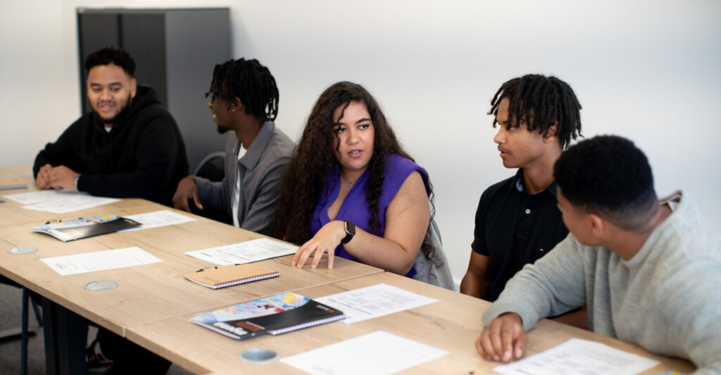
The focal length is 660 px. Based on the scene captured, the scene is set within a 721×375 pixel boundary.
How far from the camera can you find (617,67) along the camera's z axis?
3070 millimetres

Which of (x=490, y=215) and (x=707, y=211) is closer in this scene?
(x=490, y=215)

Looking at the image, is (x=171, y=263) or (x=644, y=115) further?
(x=644, y=115)

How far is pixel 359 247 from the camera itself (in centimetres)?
204

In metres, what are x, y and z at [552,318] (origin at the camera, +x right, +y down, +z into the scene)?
(0.53, 0.36, 1.82)

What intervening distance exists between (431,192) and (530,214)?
0.45m

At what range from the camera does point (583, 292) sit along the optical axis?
4.99 feet

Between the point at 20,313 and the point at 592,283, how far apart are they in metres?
3.27

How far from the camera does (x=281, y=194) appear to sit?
2.50 meters

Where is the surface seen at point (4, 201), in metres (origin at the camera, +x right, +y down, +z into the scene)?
(-1.58, 0.06, 2.94)

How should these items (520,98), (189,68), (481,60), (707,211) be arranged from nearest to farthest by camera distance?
(520,98)
(707,211)
(481,60)
(189,68)

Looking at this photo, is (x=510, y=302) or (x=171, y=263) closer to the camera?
(x=510, y=302)

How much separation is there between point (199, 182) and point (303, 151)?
95 centimetres

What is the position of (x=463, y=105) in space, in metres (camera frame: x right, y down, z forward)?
(0.57, -0.46, 3.67)

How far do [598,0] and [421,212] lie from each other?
1.61 meters

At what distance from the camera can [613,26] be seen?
3059 mm

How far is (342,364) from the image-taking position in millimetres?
1244

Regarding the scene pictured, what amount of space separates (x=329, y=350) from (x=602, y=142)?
26.2 inches

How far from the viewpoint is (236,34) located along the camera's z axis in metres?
4.92

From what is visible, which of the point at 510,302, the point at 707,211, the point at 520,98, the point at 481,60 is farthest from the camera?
the point at 481,60

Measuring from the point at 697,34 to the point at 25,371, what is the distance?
3.24 metres

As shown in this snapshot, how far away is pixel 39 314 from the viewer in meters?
3.41

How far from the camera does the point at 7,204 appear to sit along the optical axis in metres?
2.87
